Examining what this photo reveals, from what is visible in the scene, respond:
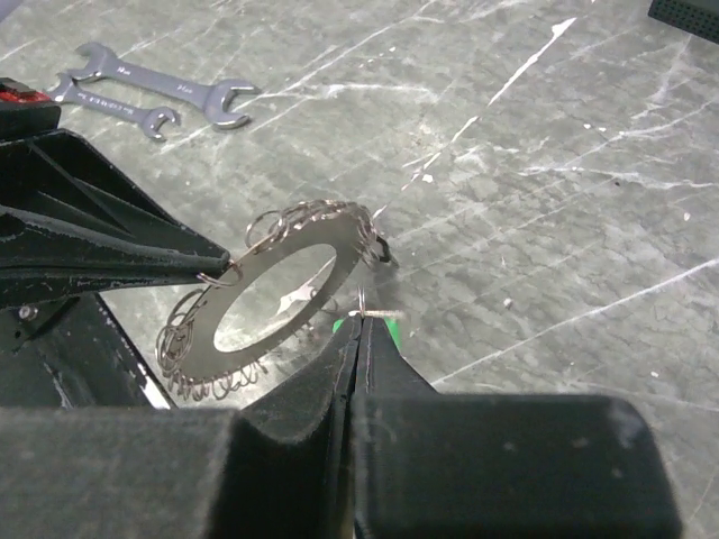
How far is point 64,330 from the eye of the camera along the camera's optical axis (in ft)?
1.358

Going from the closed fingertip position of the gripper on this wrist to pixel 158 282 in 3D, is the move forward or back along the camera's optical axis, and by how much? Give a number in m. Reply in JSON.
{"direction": "forward", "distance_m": 0.042}

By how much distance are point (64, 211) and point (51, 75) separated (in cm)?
43.8

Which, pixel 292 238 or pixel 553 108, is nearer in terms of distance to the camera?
pixel 292 238

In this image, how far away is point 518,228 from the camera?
0.339m

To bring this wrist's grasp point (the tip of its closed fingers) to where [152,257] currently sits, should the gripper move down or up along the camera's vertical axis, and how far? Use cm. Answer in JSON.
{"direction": "up", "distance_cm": 2.2}

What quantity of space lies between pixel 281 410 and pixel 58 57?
590 millimetres

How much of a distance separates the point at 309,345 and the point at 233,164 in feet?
0.570

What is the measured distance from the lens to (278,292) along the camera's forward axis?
0.375m

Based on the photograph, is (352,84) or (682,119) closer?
(682,119)

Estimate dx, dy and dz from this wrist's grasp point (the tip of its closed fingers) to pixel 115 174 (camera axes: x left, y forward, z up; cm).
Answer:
(10.0, 5.0, 5.6)

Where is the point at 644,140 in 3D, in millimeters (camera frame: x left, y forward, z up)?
(-202, 332, 91)

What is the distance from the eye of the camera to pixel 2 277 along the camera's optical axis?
156 millimetres

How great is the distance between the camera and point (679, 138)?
1.071 ft

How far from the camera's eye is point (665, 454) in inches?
10.90

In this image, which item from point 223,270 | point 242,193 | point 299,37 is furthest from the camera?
point 299,37

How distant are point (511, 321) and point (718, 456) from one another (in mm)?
139

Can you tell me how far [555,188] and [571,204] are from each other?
17 mm

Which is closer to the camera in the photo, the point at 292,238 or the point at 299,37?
the point at 292,238

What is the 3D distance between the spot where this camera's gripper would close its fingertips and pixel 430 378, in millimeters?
191

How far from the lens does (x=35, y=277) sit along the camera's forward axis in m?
0.163

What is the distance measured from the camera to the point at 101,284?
17.9 centimetres

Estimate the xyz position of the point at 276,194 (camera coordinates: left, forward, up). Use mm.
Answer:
(67, 400, 61)

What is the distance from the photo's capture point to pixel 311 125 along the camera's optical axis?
0.411m

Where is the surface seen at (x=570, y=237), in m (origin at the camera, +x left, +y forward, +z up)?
(-0.145, 0.327, 0.022)

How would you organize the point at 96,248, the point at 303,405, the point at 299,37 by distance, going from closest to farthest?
the point at 303,405 < the point at 96,248 < the point at 299,37

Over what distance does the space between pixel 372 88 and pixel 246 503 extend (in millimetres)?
405
